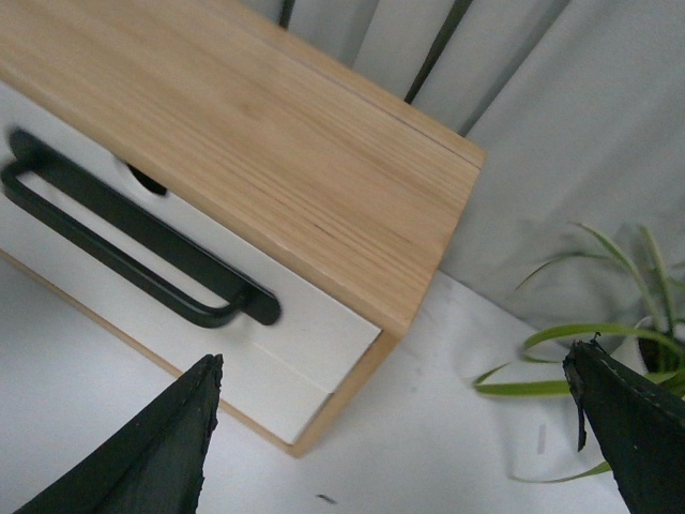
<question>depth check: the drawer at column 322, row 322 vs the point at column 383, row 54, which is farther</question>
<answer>I think the point at column 383, row 54.</answer>
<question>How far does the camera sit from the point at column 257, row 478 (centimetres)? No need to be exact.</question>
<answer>Around 34 cm.</answer>
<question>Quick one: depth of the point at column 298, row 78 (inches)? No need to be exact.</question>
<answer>Approximately 15 in.</answer>
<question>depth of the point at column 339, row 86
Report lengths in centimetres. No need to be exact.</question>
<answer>It's 39 cm away.</answer>
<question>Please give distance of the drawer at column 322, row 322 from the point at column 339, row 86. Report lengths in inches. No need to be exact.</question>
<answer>It's about 10 in.</answer>
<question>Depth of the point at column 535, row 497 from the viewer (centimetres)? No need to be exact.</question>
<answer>Estimated at 42 cm.</answer>
